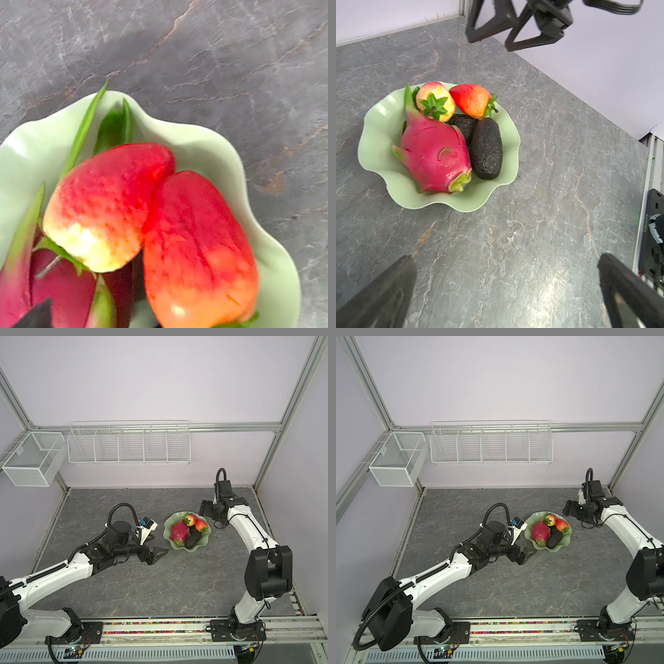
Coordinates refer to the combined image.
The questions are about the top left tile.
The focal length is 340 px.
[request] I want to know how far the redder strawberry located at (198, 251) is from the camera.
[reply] The redder strawberry located at (198, 251) sits 15.9 centimeters from the camera.
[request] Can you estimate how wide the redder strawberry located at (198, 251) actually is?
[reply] Side to side, the width of the redder strawberry located at (198, 251) is about 5.1 centimeters.
